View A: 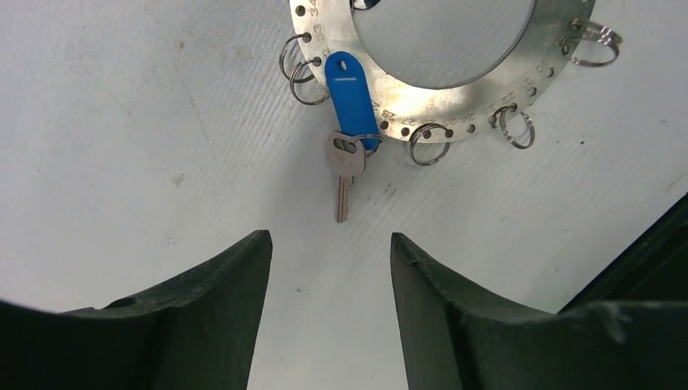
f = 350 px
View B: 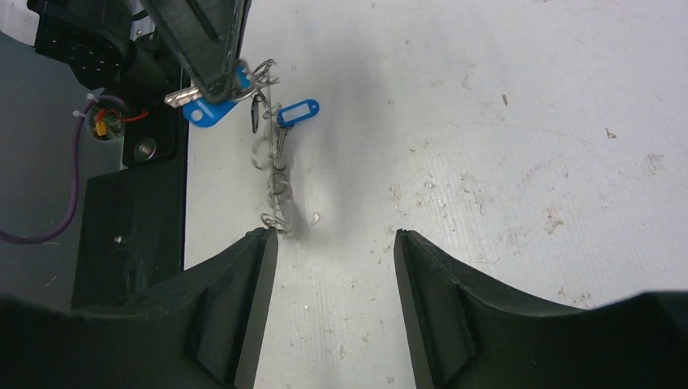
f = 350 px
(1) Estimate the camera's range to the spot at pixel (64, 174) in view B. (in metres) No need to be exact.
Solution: 0.44
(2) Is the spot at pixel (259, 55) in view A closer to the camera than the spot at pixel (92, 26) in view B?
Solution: yes
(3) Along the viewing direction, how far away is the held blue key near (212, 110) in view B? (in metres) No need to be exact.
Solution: 0.21
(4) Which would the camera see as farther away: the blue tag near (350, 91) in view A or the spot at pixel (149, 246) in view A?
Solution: spot at pixel (149, 246) in view A
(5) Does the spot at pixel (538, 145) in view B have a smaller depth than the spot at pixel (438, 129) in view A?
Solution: no
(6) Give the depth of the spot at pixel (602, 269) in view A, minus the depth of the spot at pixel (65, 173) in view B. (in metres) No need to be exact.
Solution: -0.23
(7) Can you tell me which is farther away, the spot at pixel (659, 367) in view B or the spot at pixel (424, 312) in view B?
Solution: spot at pixel (424, 312) in view B
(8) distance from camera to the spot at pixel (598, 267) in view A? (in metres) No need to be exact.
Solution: 0.21
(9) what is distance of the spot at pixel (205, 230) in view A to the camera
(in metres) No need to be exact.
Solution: 0.21
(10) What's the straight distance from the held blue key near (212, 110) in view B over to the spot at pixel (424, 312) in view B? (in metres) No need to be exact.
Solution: 0.17
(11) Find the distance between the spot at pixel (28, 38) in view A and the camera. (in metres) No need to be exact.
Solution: 0.18
